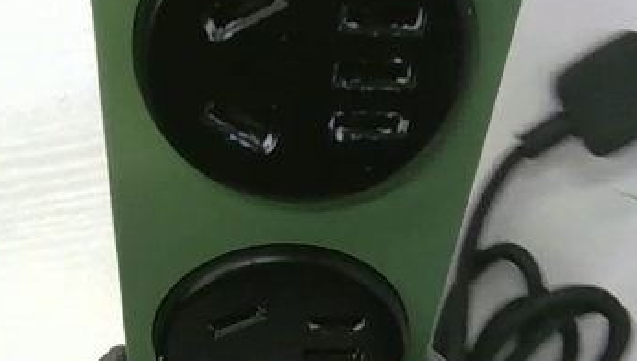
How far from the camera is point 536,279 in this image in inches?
11.30

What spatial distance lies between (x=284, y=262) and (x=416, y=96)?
28mm

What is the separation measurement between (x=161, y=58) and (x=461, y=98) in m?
0.03

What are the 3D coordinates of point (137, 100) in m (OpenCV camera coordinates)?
(-0.021, -0.009, 0.091)

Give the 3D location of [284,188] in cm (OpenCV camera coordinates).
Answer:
(-0.4, 0.1, 9.4)

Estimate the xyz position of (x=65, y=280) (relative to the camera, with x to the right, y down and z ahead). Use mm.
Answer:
(-93, 37, 286)

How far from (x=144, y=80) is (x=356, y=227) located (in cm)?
3.4

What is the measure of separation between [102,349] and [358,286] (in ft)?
0.67

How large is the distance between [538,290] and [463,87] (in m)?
0.21

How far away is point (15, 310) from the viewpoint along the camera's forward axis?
0.931 feet

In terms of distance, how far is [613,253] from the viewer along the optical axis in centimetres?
30.8

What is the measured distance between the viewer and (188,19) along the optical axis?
0.273ft

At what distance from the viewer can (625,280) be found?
30.8 centimetres

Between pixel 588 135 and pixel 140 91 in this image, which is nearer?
pixel 140 91

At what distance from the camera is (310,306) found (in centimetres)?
10.8

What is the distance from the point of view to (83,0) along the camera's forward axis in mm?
290

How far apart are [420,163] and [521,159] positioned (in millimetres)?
200

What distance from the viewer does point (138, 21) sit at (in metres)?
0.08

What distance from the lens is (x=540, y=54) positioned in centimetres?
30.7
